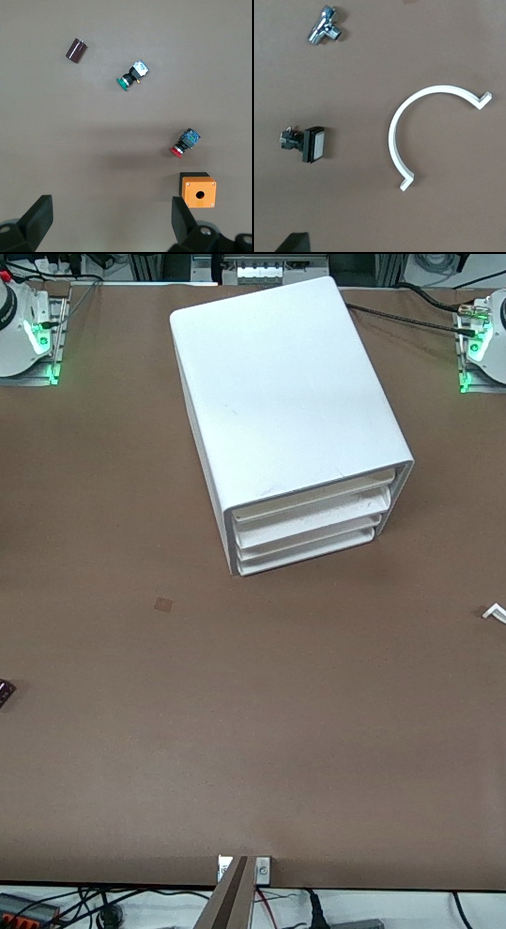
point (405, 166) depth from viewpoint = 22.4 inches
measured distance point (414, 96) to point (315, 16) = 7.4 inches
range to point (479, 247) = 23.1 inches
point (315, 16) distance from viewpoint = 21.8 inches
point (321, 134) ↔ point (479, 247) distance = 12.2 inches
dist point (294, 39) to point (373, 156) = 8.4 inches
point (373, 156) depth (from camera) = 23.0 inches
